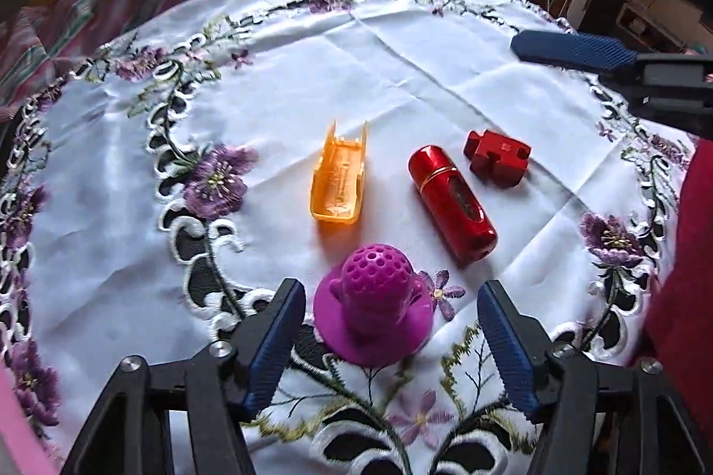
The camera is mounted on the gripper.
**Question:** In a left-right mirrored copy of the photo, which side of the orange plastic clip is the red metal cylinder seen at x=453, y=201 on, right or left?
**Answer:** Left.

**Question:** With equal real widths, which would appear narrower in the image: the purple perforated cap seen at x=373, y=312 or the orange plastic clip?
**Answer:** The orange plastic clip.

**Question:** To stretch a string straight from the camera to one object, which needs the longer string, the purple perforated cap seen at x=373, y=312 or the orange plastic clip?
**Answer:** The orange plastic clip.

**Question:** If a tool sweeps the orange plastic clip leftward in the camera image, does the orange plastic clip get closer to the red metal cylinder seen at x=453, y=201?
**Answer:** No.

